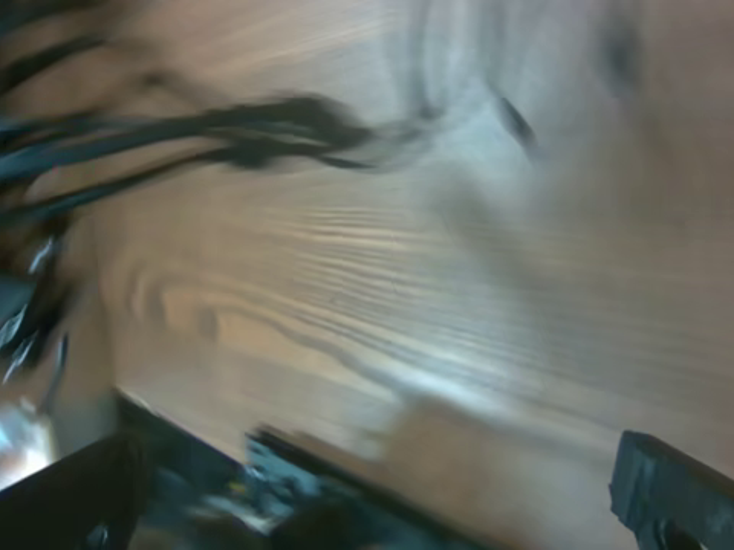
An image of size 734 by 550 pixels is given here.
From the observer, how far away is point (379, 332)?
1.284ft

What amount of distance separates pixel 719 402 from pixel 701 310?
47 mm

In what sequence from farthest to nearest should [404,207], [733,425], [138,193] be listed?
1. [138,193]
2. [404,207]
3. [733,425]

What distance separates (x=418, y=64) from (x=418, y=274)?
0.470 ft

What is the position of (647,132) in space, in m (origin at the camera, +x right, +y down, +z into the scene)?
(0.142, -0.072, 0.243)

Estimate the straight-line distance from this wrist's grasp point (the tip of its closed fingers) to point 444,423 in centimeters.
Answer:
28.2

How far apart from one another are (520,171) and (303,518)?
322 mm

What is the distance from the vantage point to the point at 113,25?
0.631 metres

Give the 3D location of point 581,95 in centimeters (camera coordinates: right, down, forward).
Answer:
(11.7, -9.7, 26.3)

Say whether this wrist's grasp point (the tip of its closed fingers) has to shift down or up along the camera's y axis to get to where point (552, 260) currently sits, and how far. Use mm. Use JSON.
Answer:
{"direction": "up", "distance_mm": 43}

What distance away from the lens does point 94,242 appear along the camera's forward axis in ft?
2.493

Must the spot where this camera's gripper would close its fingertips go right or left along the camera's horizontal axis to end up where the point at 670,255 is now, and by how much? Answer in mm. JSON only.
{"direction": "right", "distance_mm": 150}

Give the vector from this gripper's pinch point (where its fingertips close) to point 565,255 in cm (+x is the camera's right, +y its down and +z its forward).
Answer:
(11.1, -4.6, 18.7)

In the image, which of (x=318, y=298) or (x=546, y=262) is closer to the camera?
(x=546, y=262)

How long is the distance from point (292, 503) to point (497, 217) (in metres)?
0.316

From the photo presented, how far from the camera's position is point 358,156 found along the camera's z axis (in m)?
0.380

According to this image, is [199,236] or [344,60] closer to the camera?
[344,60]

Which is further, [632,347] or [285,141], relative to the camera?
[285,141]

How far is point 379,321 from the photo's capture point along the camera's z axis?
1.278 ft

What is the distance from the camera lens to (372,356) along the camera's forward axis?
401 mm

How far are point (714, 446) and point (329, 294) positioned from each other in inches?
11.29

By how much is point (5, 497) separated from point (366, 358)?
1.134 feet

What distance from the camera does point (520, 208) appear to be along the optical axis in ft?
0.972

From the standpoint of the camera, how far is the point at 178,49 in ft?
1.756

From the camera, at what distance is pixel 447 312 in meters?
0.344

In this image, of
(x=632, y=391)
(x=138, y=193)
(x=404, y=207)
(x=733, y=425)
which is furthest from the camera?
(x=138, y=193)

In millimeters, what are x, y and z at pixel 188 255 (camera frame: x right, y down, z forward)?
(-206, -22, 582)
